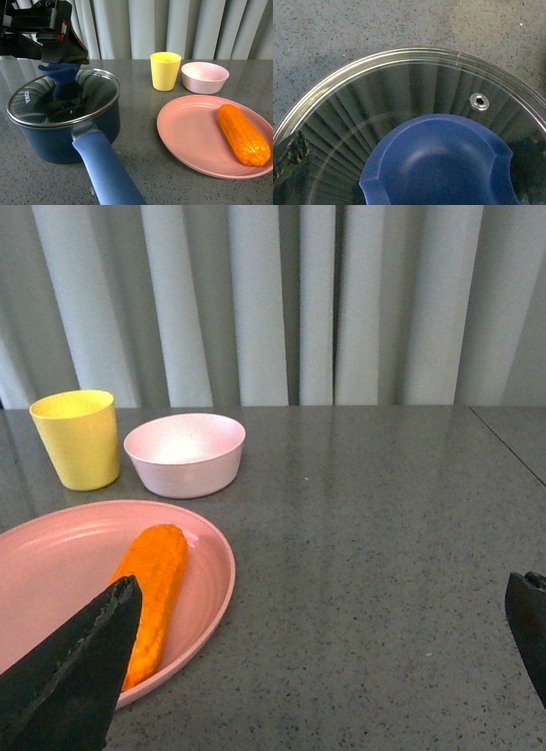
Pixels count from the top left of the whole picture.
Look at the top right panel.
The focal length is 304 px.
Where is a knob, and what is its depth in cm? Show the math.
Pixel: (446, 188)
Endpoints: (359, 181), (510, 181)
Size in pixels = 510 − 359 = 151 px
Actual size ≈ 5.1 cm
Distance from the camera = focal length × actual size / size in pixels = 304 × 5.1 / 151 = 10.3 cm
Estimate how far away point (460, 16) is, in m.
0.305
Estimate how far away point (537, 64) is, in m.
0.285
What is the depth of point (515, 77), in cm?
18.1
